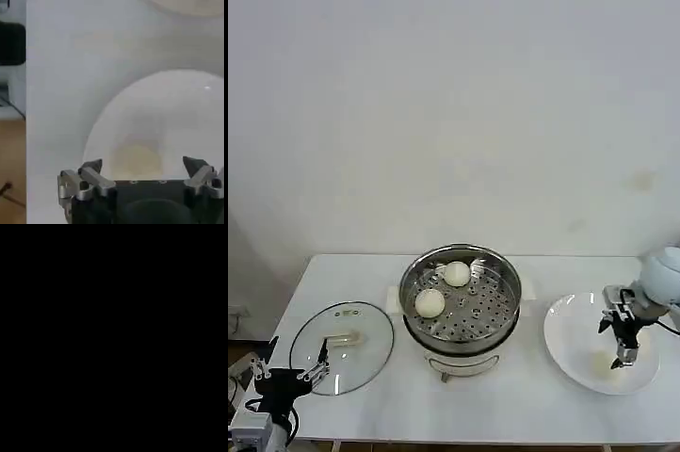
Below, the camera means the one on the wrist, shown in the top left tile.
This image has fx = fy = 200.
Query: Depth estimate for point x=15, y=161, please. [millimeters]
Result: Its depth is about 1131 millimeters.
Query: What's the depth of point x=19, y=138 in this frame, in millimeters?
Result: It's roughly 1133 millimeters from the lens.
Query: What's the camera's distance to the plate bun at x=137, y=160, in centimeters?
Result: 31.6 centimeters from the camera.
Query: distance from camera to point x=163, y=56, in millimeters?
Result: Approximately 323 millimeters.
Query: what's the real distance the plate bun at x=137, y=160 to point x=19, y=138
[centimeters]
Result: approx 98.0 centimeters
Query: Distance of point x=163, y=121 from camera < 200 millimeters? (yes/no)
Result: no
